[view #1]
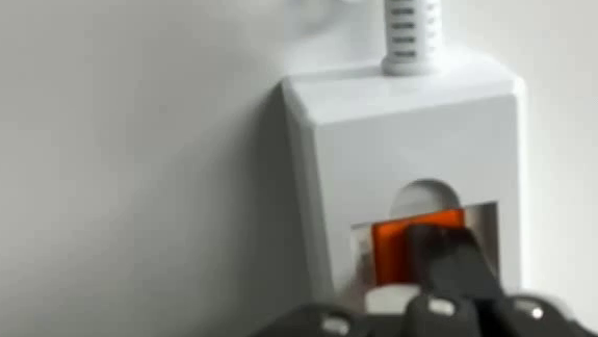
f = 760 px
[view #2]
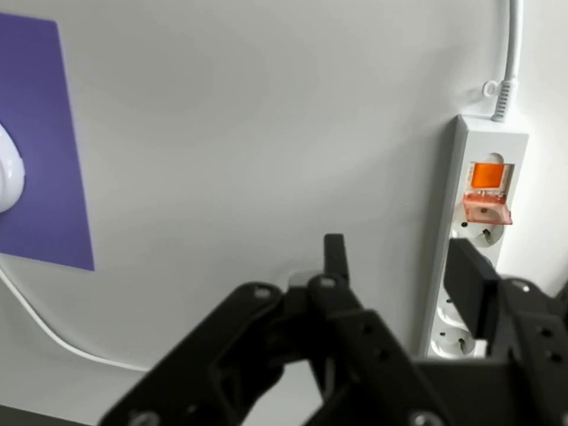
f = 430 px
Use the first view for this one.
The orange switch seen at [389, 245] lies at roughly 6.5 in from the camera.
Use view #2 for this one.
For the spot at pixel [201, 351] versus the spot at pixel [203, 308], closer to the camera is the spot at pixel [201, 351].
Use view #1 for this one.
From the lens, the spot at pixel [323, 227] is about 6.4 in away.
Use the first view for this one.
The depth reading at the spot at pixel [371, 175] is 6.3 in.
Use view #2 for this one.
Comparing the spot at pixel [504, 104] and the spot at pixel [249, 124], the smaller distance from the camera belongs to the spot at pixel [504, 104].
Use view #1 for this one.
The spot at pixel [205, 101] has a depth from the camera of 7.4 in.
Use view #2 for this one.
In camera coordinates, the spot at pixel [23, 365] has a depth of 24.3 in.
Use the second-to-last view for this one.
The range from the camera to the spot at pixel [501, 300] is 5.1 in.
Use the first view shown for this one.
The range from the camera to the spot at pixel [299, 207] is 7.8 in.
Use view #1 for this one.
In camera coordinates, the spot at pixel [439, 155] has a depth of 6.3 in.
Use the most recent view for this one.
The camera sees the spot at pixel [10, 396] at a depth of 26.0 in.
